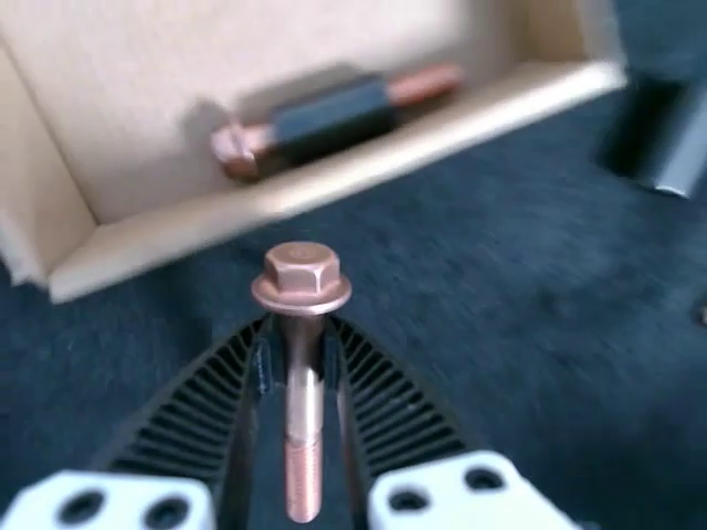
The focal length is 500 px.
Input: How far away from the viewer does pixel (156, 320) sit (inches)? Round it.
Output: 6
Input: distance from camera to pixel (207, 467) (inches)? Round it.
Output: 3
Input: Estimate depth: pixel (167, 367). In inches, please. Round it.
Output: 6
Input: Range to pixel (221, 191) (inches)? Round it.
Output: 6
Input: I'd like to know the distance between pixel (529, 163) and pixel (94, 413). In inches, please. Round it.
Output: 6
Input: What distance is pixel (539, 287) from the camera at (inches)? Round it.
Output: 6
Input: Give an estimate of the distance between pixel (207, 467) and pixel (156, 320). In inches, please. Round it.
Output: 3
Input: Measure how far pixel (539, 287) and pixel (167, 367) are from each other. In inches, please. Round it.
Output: 5
